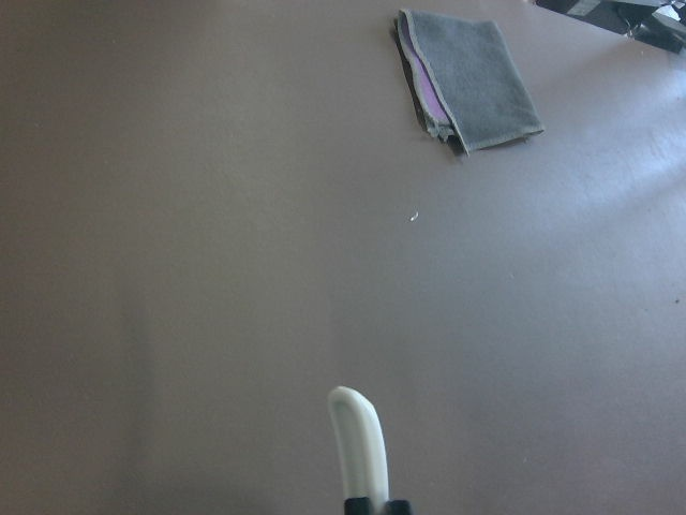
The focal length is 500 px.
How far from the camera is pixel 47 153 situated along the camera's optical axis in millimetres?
256

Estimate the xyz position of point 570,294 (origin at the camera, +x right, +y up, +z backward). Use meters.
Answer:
(0.187, -0.028, -0.410)

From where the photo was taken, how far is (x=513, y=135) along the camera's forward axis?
435 millimetres

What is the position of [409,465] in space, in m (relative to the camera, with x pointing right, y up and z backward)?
(0.039, -0.120, -0.292)

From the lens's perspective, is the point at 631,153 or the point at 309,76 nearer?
the point at 309,76

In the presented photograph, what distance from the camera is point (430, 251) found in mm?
355

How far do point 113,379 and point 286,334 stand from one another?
3.60 inches

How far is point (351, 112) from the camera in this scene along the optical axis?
1.197 ft

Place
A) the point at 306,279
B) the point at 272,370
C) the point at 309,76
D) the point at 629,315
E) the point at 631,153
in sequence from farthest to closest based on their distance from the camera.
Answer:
the point at 631,153
the point at 629,315
the point at 309,76
the point at 306,279
the point at 272,370

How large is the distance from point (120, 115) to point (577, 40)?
0.511 meters

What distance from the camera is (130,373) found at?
239 millimetres

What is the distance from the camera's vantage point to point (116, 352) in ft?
0.787

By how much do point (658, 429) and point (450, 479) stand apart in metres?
0.217

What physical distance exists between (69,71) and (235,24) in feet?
0.385

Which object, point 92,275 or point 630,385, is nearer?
point 92,275

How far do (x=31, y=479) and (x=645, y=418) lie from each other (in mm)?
423

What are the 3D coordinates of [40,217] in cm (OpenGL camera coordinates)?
(-14.9, 2.1, -24.4)

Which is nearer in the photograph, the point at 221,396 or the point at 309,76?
the point at 221,396

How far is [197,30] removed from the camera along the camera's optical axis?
326 mm

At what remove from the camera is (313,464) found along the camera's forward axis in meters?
0.266

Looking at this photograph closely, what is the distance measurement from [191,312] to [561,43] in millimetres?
501

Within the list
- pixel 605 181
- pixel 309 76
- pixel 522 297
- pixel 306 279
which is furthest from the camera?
pixel 605 181

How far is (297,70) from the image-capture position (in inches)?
13.95
